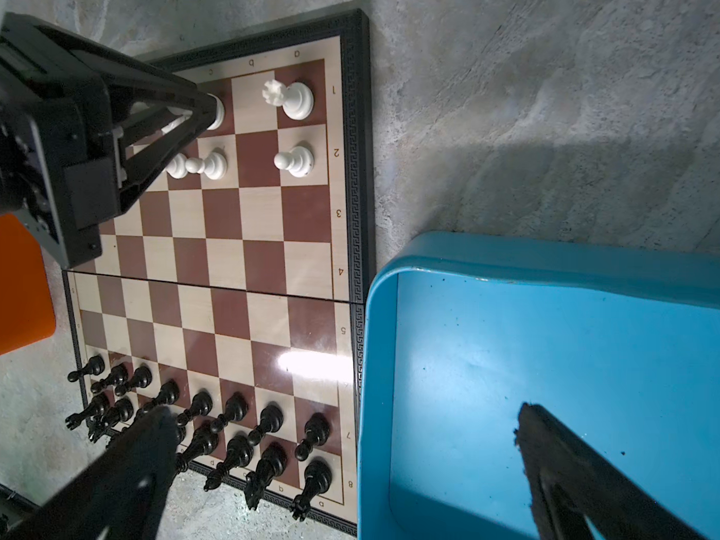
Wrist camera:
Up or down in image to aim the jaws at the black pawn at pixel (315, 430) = down
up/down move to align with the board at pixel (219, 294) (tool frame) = down 5.7 cm
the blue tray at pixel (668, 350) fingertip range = 15.4 cm
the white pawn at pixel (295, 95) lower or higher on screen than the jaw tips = higher
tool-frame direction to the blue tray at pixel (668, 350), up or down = down
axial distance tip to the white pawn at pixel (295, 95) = 13.3 cm
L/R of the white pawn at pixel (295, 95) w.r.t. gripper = left
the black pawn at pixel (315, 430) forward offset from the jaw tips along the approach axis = 7.4 cm
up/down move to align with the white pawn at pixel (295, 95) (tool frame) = up 6.3 cm
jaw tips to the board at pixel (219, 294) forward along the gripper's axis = 13.1 cm
